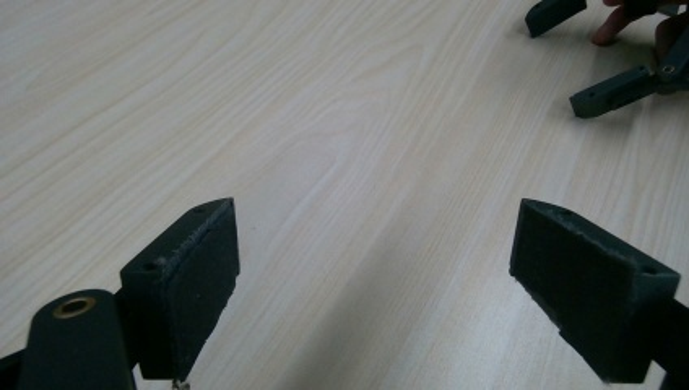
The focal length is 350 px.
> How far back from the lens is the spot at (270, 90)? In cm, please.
about 23.5 centimeters
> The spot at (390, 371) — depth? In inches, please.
about 6.1 inches
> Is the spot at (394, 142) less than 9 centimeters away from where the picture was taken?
no
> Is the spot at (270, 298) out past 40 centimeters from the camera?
no
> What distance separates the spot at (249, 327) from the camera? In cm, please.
about 16.1 centimeters
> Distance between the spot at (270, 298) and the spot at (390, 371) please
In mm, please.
about 64 millimeters
